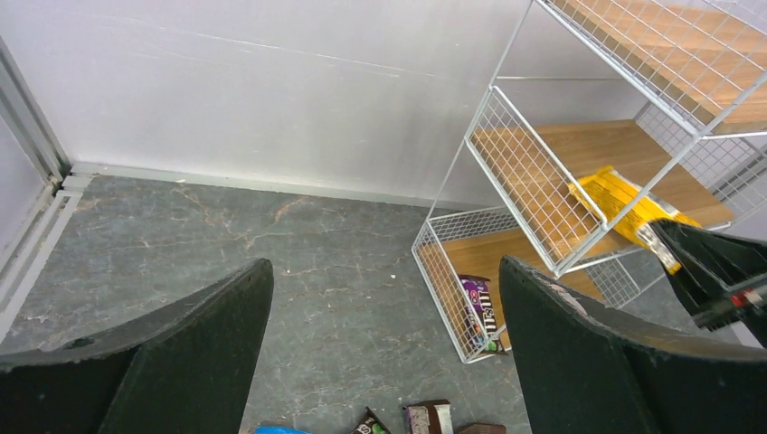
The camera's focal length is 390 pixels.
<question>Which way must the yellow bag near (x=610, y=190) move to be centred horizontally in the photo, right or left?</question>
<answer>Left</answer>
<question>The yellow bag near (x=610, y=190) is the goal: which vertical direction on screen gets the top tier near (x=691, y=53) there?</question>
<answer>Down</answer>
<question>Compared with the top tier near (x=691, y=53), is the yellow bag near (x=610, y=190) farther from the camera or closer to it?</question>
<answer>Farther</answer>
<question>So in this frame, is the gripper off to the right or the left of the top tier near (x=691, y=53)?</question>
<answer>Left</answer>
